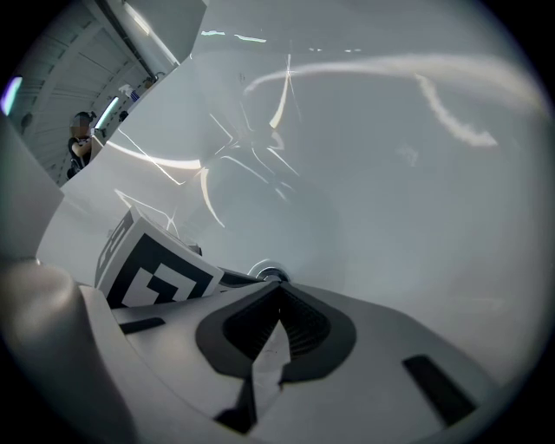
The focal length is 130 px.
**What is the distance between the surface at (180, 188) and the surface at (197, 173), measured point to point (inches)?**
approximately 4.3 inches

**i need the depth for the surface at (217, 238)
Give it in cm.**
approximately 31.5 centimetres

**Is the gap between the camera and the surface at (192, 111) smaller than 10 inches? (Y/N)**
N

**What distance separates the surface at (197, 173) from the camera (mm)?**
approximately 563 millimetres

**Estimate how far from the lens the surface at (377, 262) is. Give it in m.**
approximately 0.136 metres

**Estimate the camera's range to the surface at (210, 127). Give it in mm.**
approximately 490 millimetres

